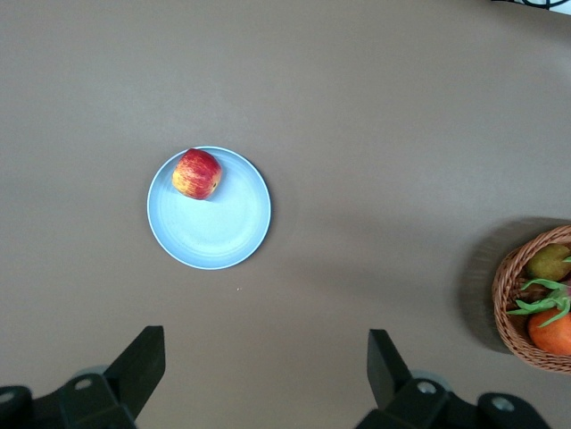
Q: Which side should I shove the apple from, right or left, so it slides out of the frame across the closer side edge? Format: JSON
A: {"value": "right"}
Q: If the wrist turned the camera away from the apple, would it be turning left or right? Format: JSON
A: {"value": "right"}
